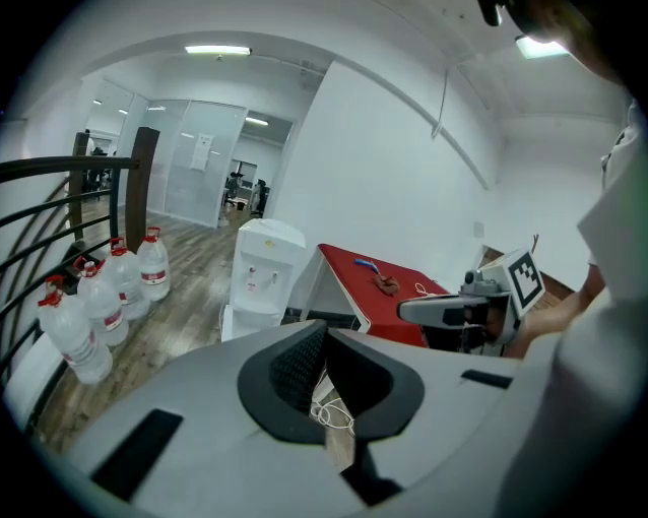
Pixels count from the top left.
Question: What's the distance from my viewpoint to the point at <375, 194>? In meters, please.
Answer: 1.116

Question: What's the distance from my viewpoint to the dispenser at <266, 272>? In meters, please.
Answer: 0.706

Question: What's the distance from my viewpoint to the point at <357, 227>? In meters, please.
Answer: 1.188

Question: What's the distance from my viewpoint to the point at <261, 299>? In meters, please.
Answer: 0.764

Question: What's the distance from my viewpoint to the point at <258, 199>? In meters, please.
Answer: 4.521

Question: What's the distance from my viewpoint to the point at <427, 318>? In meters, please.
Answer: 0.152

